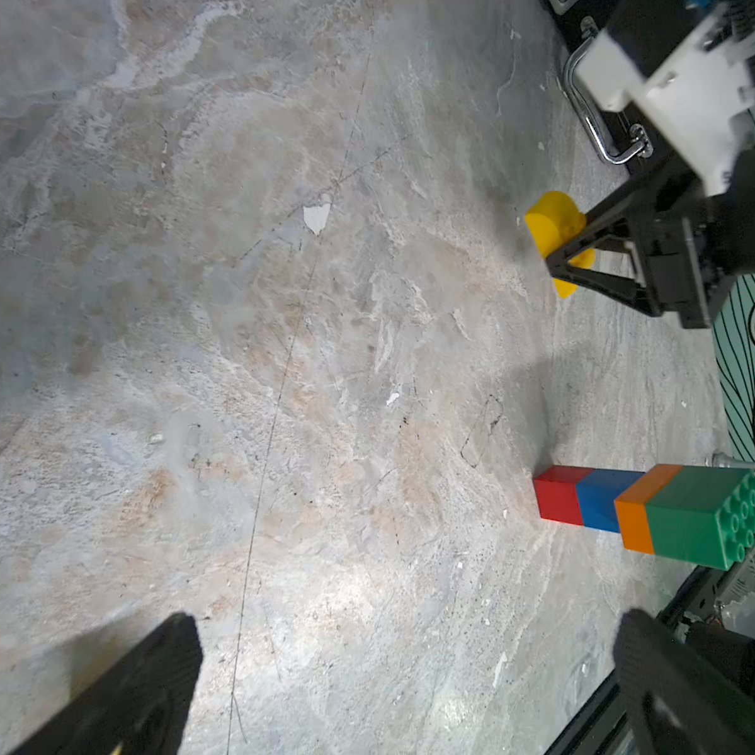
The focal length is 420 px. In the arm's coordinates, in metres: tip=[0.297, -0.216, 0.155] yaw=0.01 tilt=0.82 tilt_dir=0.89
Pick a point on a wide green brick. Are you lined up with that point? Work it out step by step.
Wide green brick: pixel (705, 523)
Spot straight below the gripper: (242, 525)
Gap right in the picture ≈ 0.218 m
Gap up in the picture ≈ -0.003 m
Picture right, in the arm's axes = (cos(yaw), sin(yaw)) = (cos(0.01), sin(0.01)) = (1.000, 0.010)
Picture up, in the arm's axes = (-sin(yaw), cos(yaw)) = (-0.010, 1.000)
Move = gap right × picture right + gap up × picture up = 0.218 × (1.000, 0.010) + (-0.003) × (-0.010, 1.000) = (0.218, -0.001) m
New position = tip + move = (0.297, -0.216) + (0.218, -0.001) = (0.515, -0.217) m
Distance to move = √(0.218² + (-0.001)²) = 0.218 m
Lined up (within 0.02 m)? 0.218 ≥ 0.02, so no
